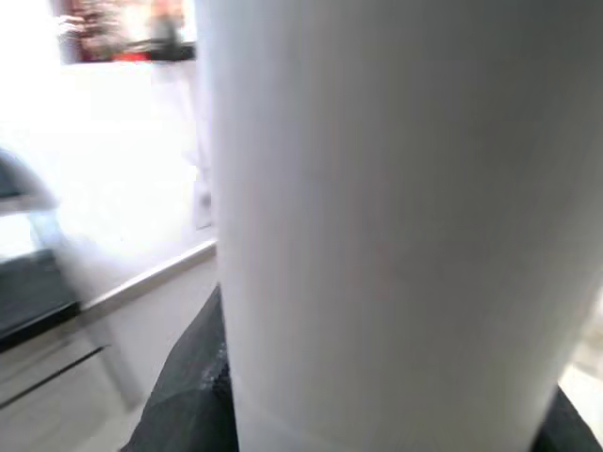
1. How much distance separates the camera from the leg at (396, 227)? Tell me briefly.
Estimated at 4.6 cm.
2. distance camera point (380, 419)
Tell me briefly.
Estimated at 5.6 cm.
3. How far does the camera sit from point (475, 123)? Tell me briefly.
Maybe 4.1 cm.
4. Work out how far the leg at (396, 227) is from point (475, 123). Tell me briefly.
Around 1.4 cm.
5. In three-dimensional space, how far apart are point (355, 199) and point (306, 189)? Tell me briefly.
~0.6 cm
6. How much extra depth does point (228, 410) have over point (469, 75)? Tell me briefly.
2.6 cm.
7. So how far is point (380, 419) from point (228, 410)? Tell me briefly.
Looks like 2.6 cm.
